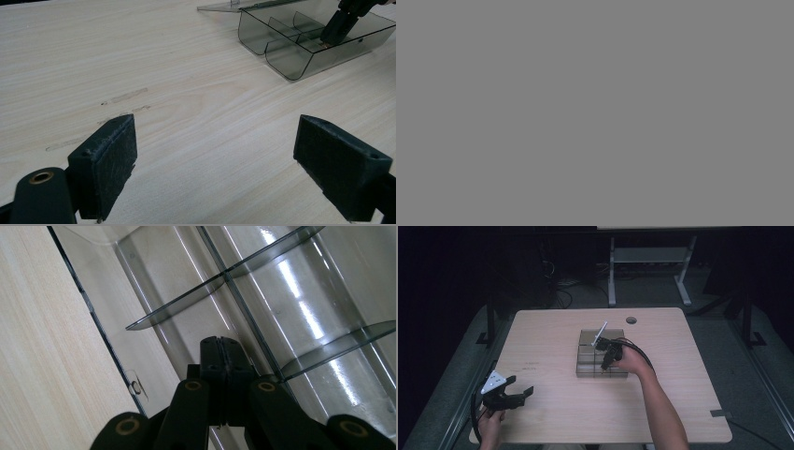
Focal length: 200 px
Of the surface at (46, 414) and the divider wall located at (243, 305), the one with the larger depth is the surface at (46, 414).
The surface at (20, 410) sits 15 centimetres from the camera.
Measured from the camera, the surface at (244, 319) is 12 centimetres away.
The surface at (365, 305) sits 11 centimetres from the camera.
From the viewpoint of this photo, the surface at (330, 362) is 11 centimetres away.
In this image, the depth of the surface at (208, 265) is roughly 12 centimetres.
